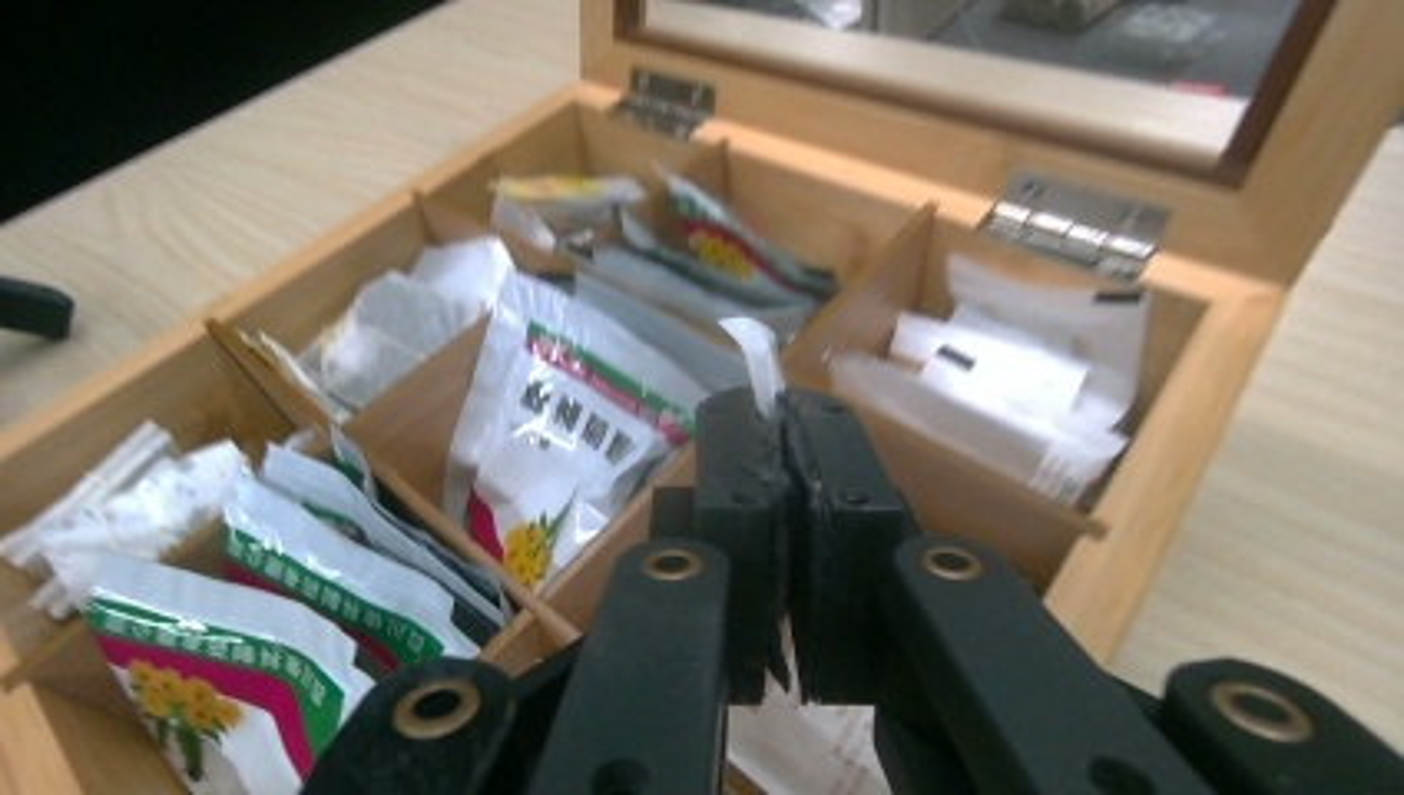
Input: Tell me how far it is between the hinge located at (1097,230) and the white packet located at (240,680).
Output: Roughly 209mm
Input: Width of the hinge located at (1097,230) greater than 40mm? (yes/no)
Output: No
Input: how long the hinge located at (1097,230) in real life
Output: Roughly 37mm
